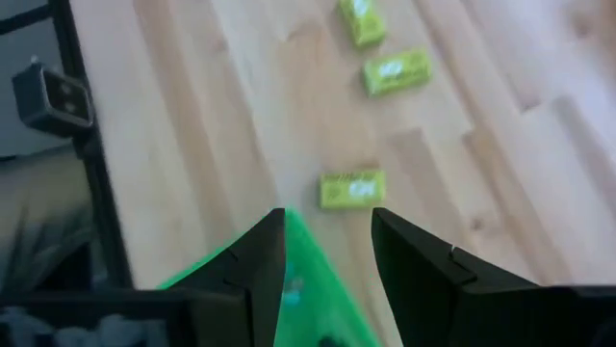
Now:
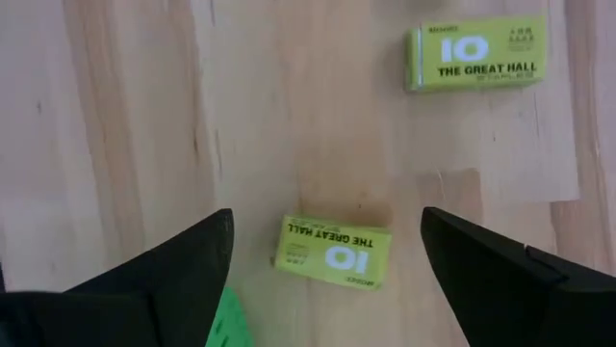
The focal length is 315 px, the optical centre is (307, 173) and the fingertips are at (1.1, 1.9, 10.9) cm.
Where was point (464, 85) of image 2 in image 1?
[396, 85]
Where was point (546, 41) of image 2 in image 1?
[429, 58]
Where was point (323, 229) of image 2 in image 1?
[344, 176]
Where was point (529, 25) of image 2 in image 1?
[417, 51]
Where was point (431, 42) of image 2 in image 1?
[374, 68]
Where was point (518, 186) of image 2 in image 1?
[441, 131]
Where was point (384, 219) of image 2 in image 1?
[376, 166]
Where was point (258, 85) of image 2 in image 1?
[285, 108]
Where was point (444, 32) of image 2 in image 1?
[379, 62]
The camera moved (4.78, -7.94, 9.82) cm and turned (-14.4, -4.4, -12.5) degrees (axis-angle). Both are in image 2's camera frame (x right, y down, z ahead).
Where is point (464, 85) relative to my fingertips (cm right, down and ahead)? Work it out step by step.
Same point in image 1: (396, 85)
Lens distortion: small
Corrected for the turn = (396, 85) rotated by (14.4, 4.4, 12.5) degrees = (462, 16)
Disparity in y = 16 - 85 = -69 px
Pixels from centre = 16 - 173 = -157 px
Depth = (focal length * move down - pixels from centre * move ahead) / disparity = (315 * (-7.94) - (-157) * 9.82) / (-69) = (-2501.1 - (-1541.74)) / (-69) = -959.36 / (-69) = 13.9 cm
Right of the camera = (x - centre x) * depth / focal length = (464 - 307) * 13.9 / 315 = 6.9 cm
Down from the camera = (y - centre y) * depth / focal length = (85 - 173) * 13.9 / 315 = -3.9 cm
From the fingertips = (right, down, depth) - fingertips = (6.9, -3.9, 13.9) - (1.1, 1.9, 10.9) = (5.8, -5.8, 3.0) cm
Between the fingers? no
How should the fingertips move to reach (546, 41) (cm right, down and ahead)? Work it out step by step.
Same point in image 1: (429, 58)
Lens distortion: small
Corrected for the turn = (429, 58) rotated by (14.4, 4.4, 12.5) degrees = (511, -10)
Disparity in y = -10 - 41 = -51 px
Pixels from centre = -10 - 173 = -183 px
Depth = (focal length * move down - pixels from centre * move ahead) / disparity = (315 * (-7.94) - (-183) * 9.82) / (-51) = (-2501.1 - (-1797.06)) / (-51) = -704.04 / (-51) = 13.8 cm
Right of the camera ~ 10.7 cm
Down from the camera ~ -5.8 cm
From the fingertips = (right, down, depth) - fingertips = (10.7, -5.8, 13.8) - (1.1, 1.9, 10.9) = (9.6, -7.7, 2.9) cm
Between the fingers? no
